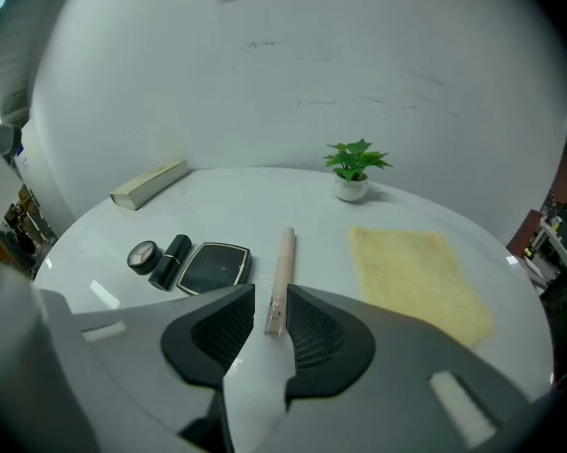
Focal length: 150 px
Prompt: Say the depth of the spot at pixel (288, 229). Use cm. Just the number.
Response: 19.9

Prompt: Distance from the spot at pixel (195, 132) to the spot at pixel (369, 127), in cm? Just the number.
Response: 47.7

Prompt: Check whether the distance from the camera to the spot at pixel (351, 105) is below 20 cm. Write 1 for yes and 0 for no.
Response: 0

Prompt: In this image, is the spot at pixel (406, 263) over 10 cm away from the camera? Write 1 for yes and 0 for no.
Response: 1

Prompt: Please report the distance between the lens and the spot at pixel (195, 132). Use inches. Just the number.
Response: 13.8

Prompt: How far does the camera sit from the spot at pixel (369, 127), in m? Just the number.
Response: 0.306

